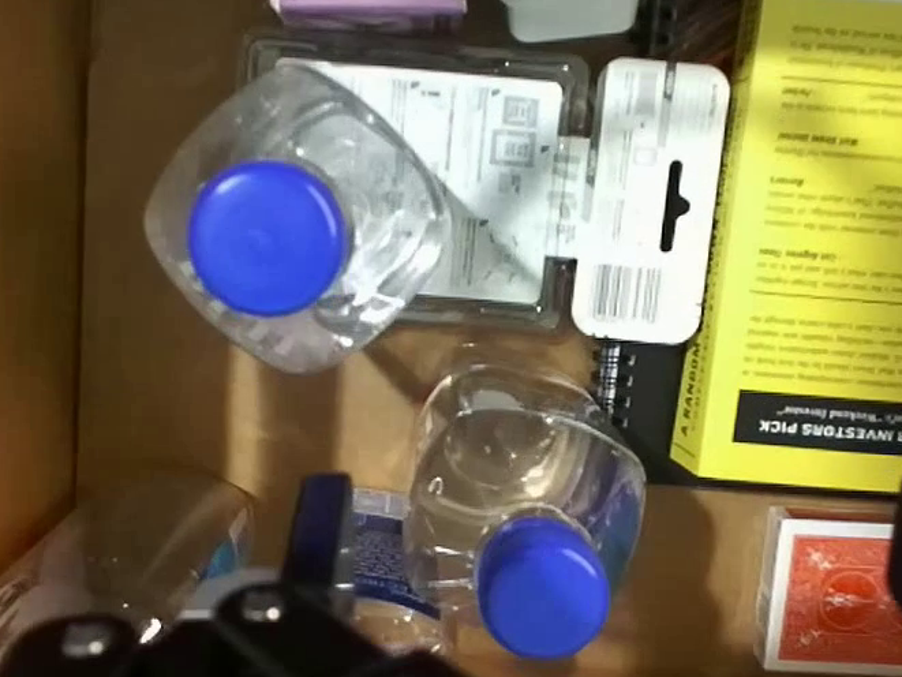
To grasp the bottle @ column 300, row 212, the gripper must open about 6 centimeters.
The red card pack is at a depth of 40 centimeters.
